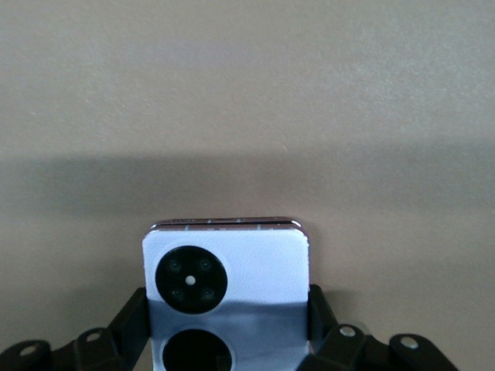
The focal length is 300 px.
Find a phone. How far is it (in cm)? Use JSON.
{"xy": [227, 280], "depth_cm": 12.8}
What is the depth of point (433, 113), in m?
0.124
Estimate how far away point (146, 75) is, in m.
0.132
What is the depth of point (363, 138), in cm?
12.9
